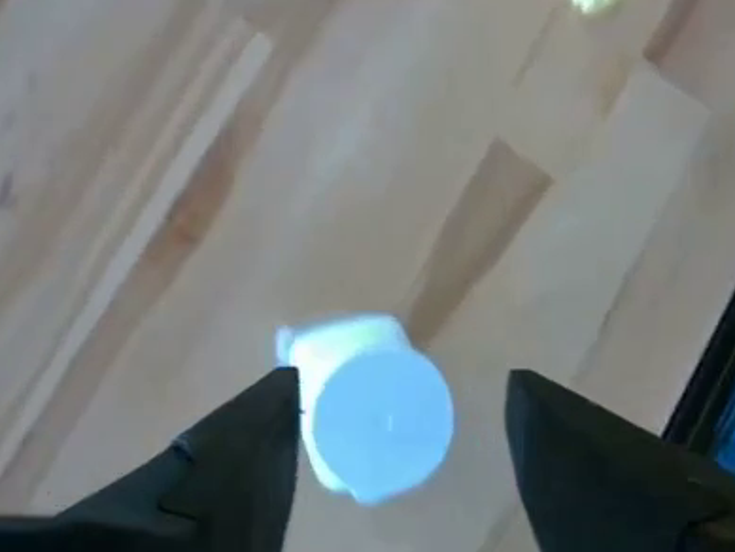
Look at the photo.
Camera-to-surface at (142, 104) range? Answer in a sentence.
The surface at (142, 104) sits 22.9 cm from the camera.

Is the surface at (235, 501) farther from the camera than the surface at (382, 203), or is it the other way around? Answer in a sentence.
Of the surface at (235, 501) and the surface at (382, 203), the one with the larger depth is the surface at (382, 203).

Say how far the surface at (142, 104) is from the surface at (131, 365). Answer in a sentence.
The distance separating the surface at (142, 104) and the surface at (131, 365) is roughly 9.8 cm.

